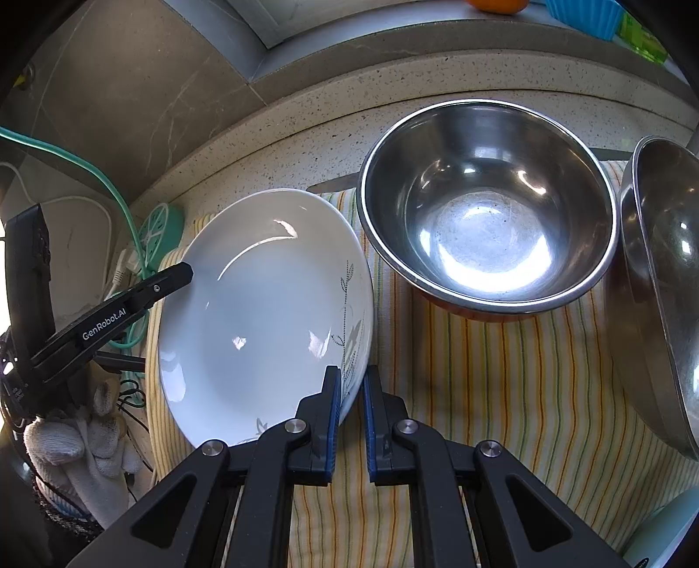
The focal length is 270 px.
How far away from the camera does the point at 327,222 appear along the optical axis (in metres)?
0.146

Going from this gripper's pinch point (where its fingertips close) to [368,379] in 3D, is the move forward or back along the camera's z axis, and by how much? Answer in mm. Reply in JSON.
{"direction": "back", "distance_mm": 22}

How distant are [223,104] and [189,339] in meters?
0.259

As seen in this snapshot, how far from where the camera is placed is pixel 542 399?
10.2 centimetres

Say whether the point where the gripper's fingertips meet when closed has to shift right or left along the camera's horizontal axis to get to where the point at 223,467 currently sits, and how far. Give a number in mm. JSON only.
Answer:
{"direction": "left", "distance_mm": 37}

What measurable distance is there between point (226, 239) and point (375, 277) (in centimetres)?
11.9

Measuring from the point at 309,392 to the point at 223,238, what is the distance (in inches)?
5.14

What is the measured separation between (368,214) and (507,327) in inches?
3.42

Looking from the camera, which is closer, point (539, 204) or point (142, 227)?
point (539, 204)

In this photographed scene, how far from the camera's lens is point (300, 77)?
7.91 inches

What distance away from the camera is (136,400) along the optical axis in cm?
24.9

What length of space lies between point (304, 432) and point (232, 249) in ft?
0.522

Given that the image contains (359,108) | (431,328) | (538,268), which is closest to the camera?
(538,268)

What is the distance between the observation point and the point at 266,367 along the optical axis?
0.164 metres

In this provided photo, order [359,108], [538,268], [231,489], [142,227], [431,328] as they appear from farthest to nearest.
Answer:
1. [142,227]
2. [359,108]
3. [431,328]
4. [538,268]
5. [231,489]

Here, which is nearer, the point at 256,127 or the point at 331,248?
the point at 331,248

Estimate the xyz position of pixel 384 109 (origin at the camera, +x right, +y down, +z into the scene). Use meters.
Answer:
(0.035, -0.204, 0.229)

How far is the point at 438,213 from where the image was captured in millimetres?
126

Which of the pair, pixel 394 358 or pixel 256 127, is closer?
pixel 394 358

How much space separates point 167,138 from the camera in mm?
244

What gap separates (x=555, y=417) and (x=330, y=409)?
0.109m

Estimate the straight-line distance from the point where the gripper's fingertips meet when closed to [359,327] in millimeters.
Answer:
25

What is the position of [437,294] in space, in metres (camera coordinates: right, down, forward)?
(0.027, -0.003, 0.081)

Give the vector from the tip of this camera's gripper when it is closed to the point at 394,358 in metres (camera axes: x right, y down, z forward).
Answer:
(0.021, -0.008, 0.008)

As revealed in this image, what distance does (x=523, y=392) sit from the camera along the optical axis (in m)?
0.107

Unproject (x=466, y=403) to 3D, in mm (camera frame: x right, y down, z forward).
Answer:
(56, 49, 117)

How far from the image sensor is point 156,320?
0.751 feet
